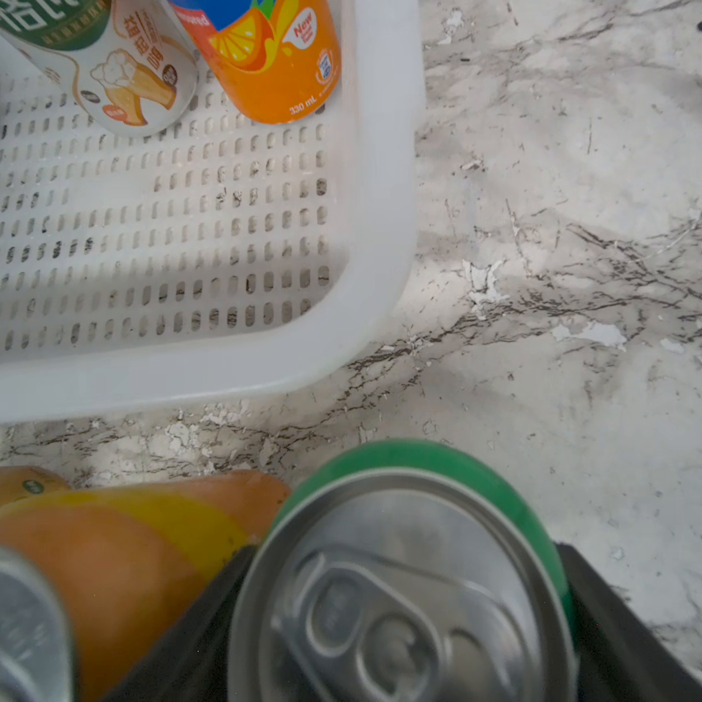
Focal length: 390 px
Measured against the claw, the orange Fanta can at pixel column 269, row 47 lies left.
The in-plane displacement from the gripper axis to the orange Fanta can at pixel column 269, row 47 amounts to 5.5 cm to the left and 12.0 cm up.
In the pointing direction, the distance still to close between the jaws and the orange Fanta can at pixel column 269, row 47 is 14.0 cm.
